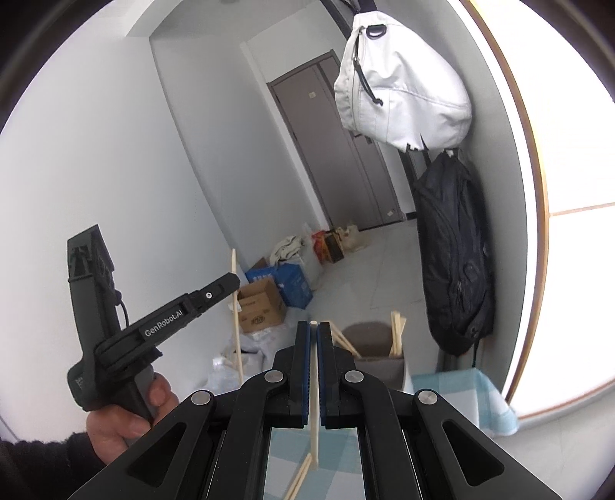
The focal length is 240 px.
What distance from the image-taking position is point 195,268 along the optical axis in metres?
1.166

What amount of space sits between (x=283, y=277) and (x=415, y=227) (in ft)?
4.321

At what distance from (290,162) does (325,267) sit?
3.824 feet

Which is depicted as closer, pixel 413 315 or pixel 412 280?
pixel 413 315

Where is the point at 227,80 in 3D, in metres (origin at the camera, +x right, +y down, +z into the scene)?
(-0.785, -1.693, 1.558)

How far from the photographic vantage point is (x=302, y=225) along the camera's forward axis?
2259 millimetres

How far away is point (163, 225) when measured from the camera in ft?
3.362

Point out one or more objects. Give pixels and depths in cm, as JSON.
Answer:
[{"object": "checked cloth", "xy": [456, 400], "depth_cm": 28.8}, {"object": "white bag", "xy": [399, 81], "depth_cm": 25.8}, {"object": "black backpack", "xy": [454, 261], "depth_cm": 38.5}, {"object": "holder", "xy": [378, 357], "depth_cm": 28.8}]

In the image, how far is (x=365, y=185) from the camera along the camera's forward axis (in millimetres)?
2283

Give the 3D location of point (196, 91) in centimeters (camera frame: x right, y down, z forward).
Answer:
(-88.6, -131.2, 125.7)

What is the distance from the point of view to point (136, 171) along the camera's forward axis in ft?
2.894

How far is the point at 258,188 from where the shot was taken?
1769 mm

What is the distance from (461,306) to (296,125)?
7.837ft

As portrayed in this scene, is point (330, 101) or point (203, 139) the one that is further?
point (330, 101)

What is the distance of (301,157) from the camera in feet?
7.624

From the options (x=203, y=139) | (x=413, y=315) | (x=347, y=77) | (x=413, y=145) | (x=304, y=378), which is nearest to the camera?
(x=304, y=378)

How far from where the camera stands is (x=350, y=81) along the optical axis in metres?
0.268

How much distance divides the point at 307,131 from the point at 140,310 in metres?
2.192
